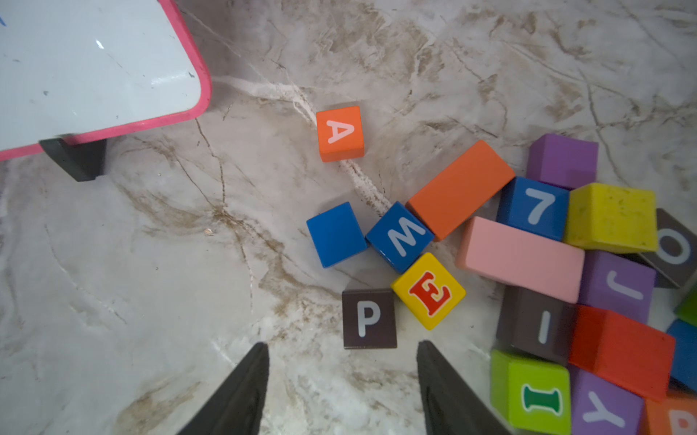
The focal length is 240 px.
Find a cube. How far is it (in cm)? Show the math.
Position in the image: (400, 237)
Endpoints: (380, 219), (418, 255)
Size in the image = √((418 − 380)² + (255 − 219)²) = 52 px
True size ≈ 3.0 cm
Depth = focal length × true size ÷ size in the image = 240 × 3.0 ÷ 52 = 13.8 cm
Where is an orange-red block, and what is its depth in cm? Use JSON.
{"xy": [620, 349], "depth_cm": 11.3}
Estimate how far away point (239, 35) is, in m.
0.199
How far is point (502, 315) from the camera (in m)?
0.143
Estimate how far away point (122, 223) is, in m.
0.178
